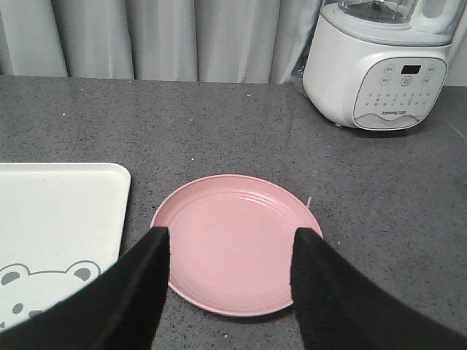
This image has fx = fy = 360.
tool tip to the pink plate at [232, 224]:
0.330 m
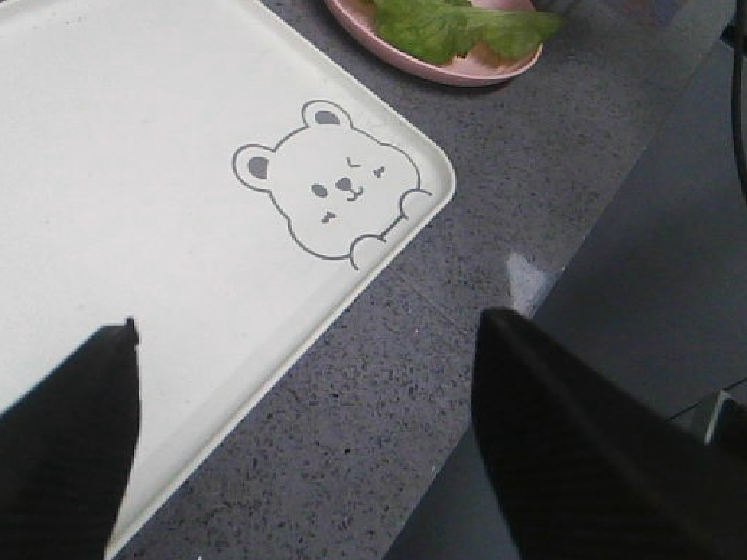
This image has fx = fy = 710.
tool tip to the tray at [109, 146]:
0.296 m
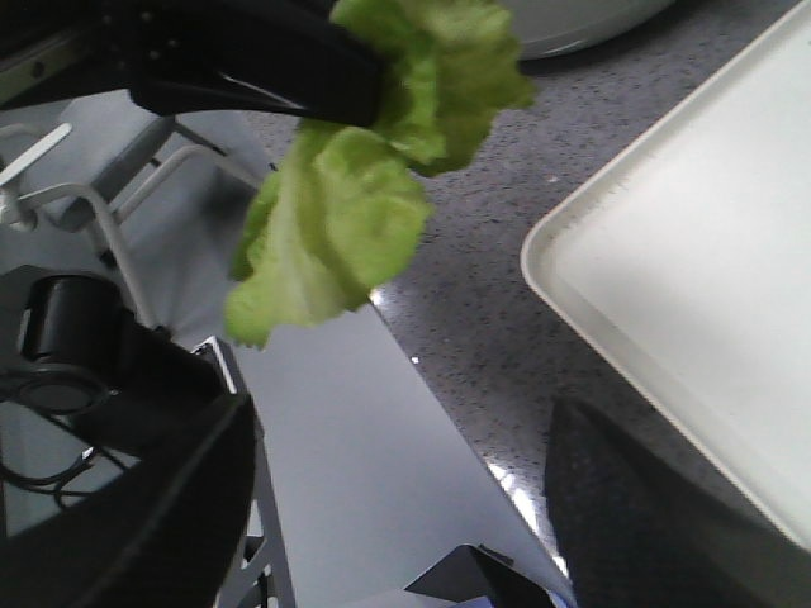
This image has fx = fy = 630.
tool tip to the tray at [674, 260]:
0.259 m
